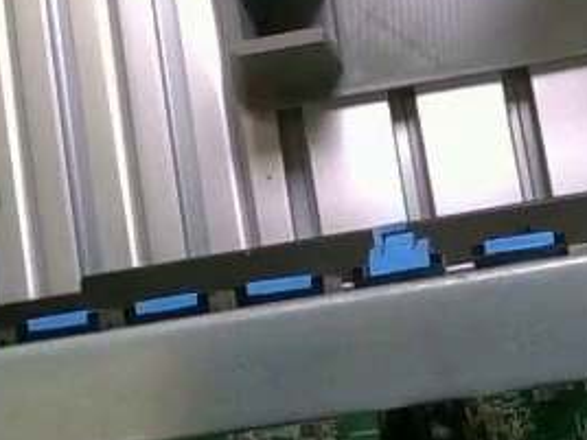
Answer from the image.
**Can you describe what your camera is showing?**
It shows the inside of a metal enclosure with ribbed silvery panels, a row of blue and black parts behind a metal rail, and a bit of green circuit board at the bottom.

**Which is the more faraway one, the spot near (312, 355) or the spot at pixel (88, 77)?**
The spot at pixel (88, 77)

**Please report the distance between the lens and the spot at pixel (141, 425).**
5.0 inches

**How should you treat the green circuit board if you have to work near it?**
Avoid touching or scraping its components.

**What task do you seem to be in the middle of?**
I seem to be working on or inspecting a row of connectors inside a piece of electronic equipment.

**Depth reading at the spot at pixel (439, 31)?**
11.3 inches

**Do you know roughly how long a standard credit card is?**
A standard credit card is about 8.6 centimetres long.

